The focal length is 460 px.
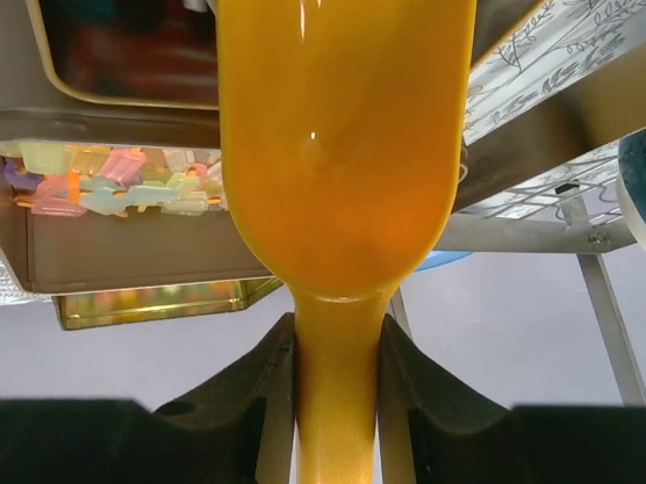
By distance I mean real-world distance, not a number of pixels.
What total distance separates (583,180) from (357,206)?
0.426 m

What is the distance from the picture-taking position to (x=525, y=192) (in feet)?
1.487

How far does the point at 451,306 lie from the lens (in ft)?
2.344

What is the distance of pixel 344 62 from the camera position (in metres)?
0.096

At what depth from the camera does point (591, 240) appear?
42.1 centimetres

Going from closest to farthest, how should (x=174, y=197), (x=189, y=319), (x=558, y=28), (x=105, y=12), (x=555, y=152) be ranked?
(x=105, y=12), (x=555, y=152), (x=558, y=28), (x=174, y=197), (x=189, y=319)

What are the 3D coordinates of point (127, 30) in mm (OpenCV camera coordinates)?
(-57, -62, 135)

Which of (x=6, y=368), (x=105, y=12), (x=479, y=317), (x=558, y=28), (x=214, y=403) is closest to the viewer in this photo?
(x=214, y=403)

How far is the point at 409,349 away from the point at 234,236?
25.3cm

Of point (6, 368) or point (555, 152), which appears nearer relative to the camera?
point (555, 152)

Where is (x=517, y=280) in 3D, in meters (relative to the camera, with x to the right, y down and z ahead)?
(0.273, 0.054, 0.628)

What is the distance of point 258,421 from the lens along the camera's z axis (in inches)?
2.72

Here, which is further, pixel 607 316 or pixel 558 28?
pixel 607 316

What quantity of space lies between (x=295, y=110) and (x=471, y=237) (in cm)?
26.9

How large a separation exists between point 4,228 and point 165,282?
122 mm

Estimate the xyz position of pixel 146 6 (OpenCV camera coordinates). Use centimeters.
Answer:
(-5.1, -6.9, 13.4)

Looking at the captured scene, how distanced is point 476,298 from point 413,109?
62.6cm

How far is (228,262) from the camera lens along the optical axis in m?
0.329

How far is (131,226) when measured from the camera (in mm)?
309

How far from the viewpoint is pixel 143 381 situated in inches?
22.87

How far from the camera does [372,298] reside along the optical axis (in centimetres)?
11.1

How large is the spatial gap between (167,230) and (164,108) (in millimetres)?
197

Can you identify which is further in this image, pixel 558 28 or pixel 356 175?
pixel 558 28
